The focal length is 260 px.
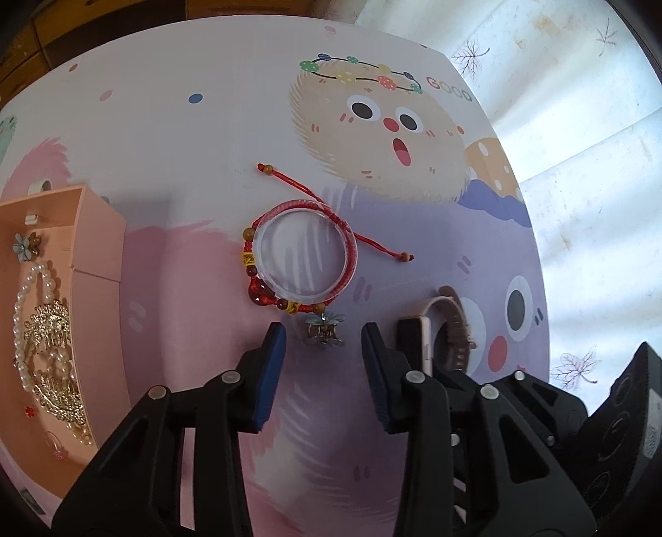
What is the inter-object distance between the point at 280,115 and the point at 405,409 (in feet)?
0.596

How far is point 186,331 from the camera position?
11.6 cm

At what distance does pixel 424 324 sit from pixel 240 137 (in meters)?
0.160

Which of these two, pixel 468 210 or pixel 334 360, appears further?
pixel 468 210

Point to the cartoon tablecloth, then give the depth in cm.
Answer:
[207,145], 13.7 cm

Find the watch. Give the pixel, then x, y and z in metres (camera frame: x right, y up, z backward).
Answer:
(439, 335), at (0.081, -0.054, -0.162)

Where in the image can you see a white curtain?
(579, 124)

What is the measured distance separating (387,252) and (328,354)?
72mm

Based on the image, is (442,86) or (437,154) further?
(442,86)

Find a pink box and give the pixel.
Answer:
(95, 289)

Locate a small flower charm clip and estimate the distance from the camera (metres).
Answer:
(325, 331), 0.137 metres

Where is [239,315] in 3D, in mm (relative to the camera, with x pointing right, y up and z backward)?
(-45, -30, -127)

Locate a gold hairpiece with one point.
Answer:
(54, 364)

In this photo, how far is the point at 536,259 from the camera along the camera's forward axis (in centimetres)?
22.7

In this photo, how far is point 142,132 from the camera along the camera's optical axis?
123 mm

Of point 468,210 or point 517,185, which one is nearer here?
point 468,210

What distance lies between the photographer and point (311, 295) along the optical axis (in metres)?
0.141

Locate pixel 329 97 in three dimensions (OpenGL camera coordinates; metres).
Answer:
(0.003, 0.128, -0.172)

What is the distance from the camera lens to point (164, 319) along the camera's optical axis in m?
0.113

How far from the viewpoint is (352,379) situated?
13.8 cm

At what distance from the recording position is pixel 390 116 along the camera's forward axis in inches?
7.38

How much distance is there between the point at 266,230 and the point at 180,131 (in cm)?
9.3

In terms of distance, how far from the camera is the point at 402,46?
0.755 ft
